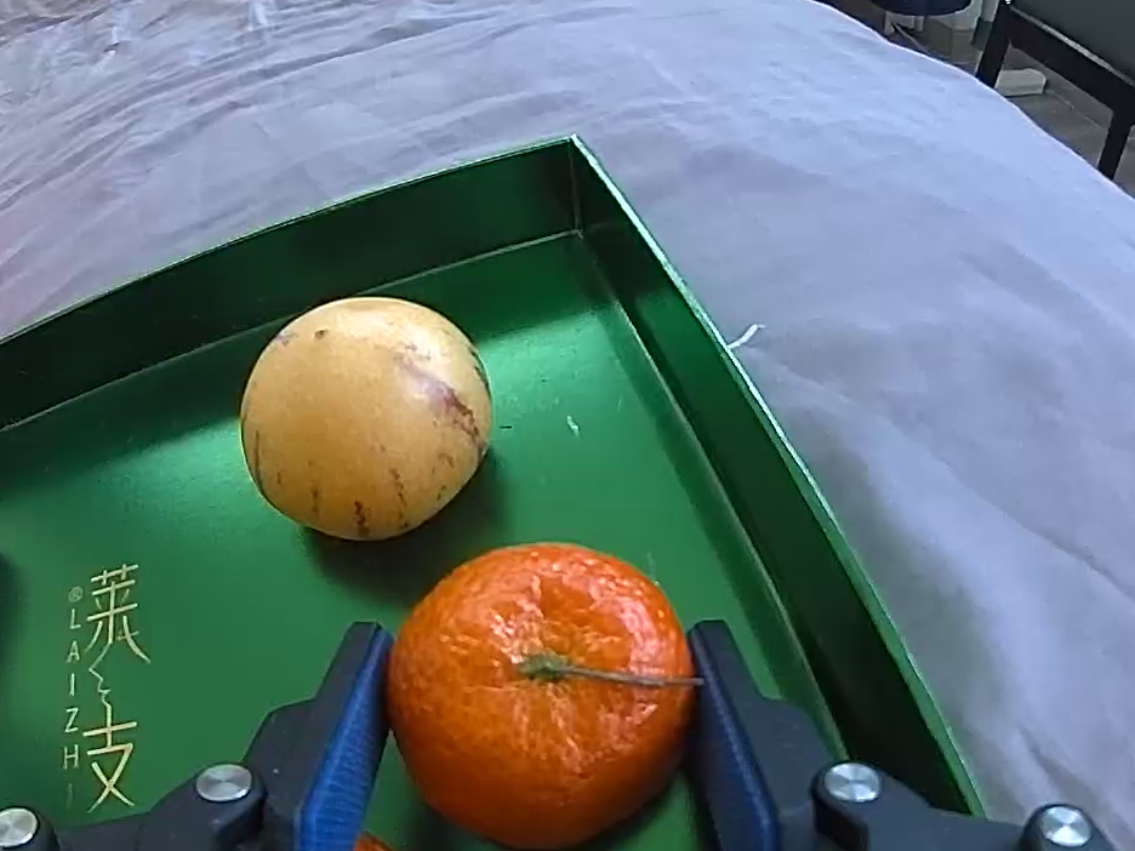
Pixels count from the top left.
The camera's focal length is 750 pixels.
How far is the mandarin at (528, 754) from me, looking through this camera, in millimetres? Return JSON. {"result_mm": 95}
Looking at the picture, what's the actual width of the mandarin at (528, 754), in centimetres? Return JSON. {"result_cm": 4.6}
